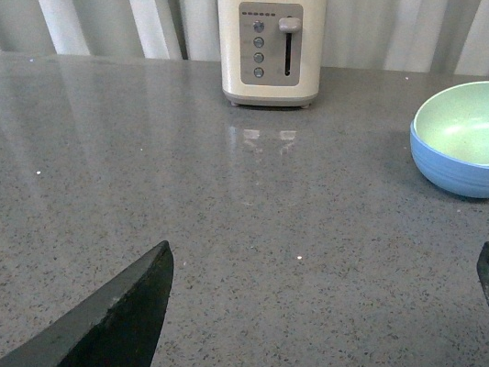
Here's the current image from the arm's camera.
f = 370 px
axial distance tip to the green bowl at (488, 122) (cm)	32.8
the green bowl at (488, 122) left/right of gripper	right
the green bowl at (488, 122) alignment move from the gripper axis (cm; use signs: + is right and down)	22.9, 8.9
